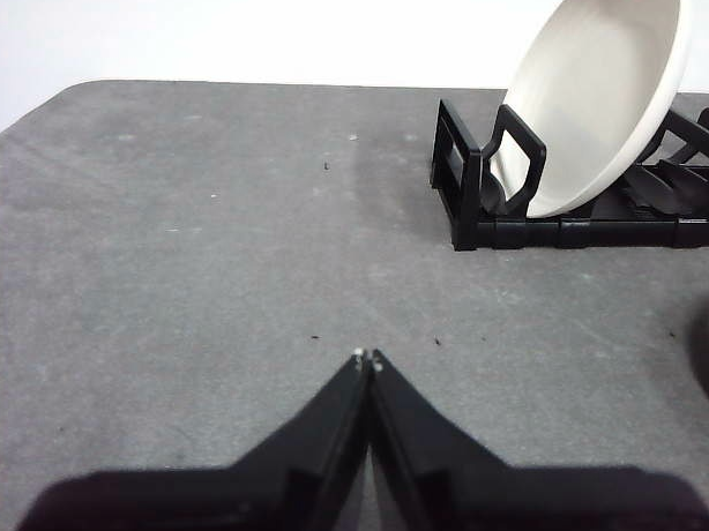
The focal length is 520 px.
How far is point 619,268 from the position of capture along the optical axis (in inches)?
15.19

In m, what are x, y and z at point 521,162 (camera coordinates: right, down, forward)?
(0.147, -0.091, 0.457)

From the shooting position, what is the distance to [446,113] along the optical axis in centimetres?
45.4

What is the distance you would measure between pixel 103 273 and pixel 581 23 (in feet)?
1.369

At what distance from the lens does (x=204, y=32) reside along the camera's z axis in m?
0.721

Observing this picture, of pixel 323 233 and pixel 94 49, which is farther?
pixel 94 49

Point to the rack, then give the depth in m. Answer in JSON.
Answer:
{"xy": [470, 180], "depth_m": 0.376}

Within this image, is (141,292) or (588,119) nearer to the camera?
(141,292)

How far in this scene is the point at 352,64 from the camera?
0.749 metres

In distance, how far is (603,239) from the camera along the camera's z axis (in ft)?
1.334

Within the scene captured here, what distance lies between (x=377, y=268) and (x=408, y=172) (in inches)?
6.91

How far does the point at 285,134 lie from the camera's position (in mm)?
596

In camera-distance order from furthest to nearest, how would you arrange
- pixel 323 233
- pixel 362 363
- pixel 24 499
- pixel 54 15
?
pixel 54 15 → pixel 323 233 → pixel 24 499 → pixel 362 363

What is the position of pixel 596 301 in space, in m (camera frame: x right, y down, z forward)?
(0.164, 0.025, 0.354)

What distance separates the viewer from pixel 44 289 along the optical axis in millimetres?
354

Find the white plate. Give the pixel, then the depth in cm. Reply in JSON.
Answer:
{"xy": [597, 88], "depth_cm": 40.4}

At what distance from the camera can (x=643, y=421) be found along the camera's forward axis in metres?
0.271

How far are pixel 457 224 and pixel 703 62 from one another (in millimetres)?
597

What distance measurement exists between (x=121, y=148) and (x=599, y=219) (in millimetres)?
463
